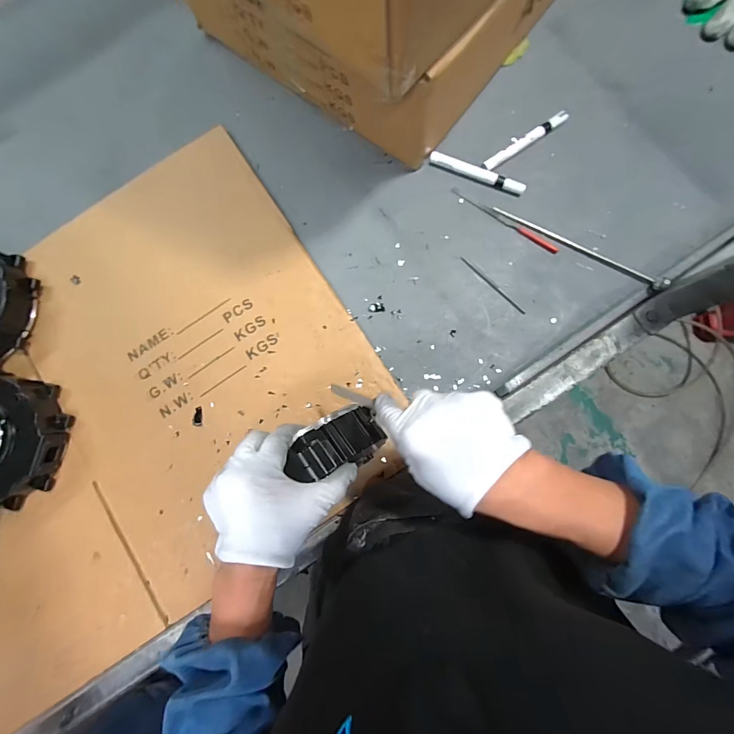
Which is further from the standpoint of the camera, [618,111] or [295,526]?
[618,111]

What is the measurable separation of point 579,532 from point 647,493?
50 millimetres

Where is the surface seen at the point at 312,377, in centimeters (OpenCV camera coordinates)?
(-7.6, 1.5, 52.6)

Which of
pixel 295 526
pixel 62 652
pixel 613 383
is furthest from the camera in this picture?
pixel 613 383

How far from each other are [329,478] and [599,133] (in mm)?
622

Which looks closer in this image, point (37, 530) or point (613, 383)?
point (37, 530)

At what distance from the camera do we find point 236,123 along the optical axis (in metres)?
0.60

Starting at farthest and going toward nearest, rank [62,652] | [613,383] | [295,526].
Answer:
[613,383] > [62,652] > [295,526]

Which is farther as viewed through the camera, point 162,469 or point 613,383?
point 613,383

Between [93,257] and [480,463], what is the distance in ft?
2.04

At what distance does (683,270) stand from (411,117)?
427 millimetres

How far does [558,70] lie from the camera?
0.56 metres

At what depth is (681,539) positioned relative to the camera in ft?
0.75

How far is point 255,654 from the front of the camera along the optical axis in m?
0.26

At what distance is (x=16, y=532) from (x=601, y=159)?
1.00 metres

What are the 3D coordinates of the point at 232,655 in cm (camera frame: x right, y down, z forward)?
(-9.1, 19.6, 25.4)

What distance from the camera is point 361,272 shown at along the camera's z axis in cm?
55.3

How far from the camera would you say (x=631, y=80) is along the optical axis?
56.1cm

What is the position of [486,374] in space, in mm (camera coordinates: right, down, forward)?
(166, 10, 519)

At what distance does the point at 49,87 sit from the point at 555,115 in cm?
86.1

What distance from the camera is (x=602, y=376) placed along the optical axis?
4.037 feet

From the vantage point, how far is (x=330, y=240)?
0.56m

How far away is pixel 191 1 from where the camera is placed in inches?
22.52
